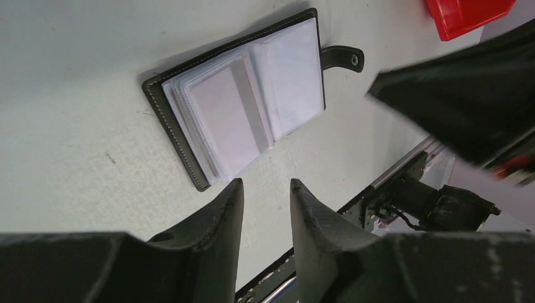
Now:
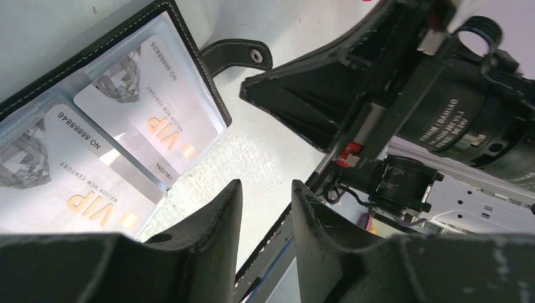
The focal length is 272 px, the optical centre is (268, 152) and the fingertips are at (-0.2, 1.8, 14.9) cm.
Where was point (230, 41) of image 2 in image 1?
[340, 47]
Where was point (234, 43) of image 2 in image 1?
[342, 49]
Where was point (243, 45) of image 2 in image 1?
[348, 51]
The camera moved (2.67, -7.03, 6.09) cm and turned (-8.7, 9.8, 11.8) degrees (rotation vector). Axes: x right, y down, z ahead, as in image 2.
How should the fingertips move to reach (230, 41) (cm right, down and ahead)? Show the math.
In image 1: (340, 47)
Lens distortion: small
With the camera's turn undone = (340, 47) rotated by (8.7, -9.8, -11.8) degrees = (267, -9)
Disparity in y = -9 - 41 = -50 px
Pixels from centre = -9 - 152 = -161 px
Depth = (focal length * move down - pixels from centre * move ahead) / disparity = (272 * (-7.03) - (-161) * 6.09) / (-50) = (-1912.16 - (-980.49)) / (-50) = -931.67 / (-50) = 18.6 cm
Right of the camera = (x - centre x) * depth / focal length = (230 - 268) * 18.6 / 272 = -2.6 cm
Down from the camera = (y - centre y) * depth / focal length = (41 - 152) * 18.6 / 272 = -7.6 cm
Offset = (right, down, depth) - fingertips = (-2.6, -7.6, 18.6) - (-0.2, 1.8, 14.9) = (-2.4, -9.4, 3.7) cm
Between the fingers? no
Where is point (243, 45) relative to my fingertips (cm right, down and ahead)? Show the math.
In image 1: (348, 51)
Lens distortion: small
With the camera's turn undone = (348, 51) rotated by (8.7, -9.8, -11.8) degrees = (276, -6)
Disparity in y = -6 - 45 = -51 px
Pixels from centre = -6 - 152 = -158 px
Depth = (focal length * move down - pixels from centre * move ahead) / disparity = (272 * (-7.03) - (-158) * 6.09) / (-51) = (-1912.16 - (-962.22)) / (-51) = -949.94 / (-51) = 18.6 cm
Right of the camera = (x - centre x) * depth / focal length = (243 - 268) * 18.6 / 272 = -1.7 cm
Down from the camera = (y - centre y) * depth / focal length = (45 - 152) * 18.6 / 272 = -7.3 cm
Offset = (right, down, depth) - fingertips = (-1.7, -7.3, 18.6) - (-0.2, 1.8, 14.9) = (-1.5, -9.1, 3.7) cm
Between the fingers? no
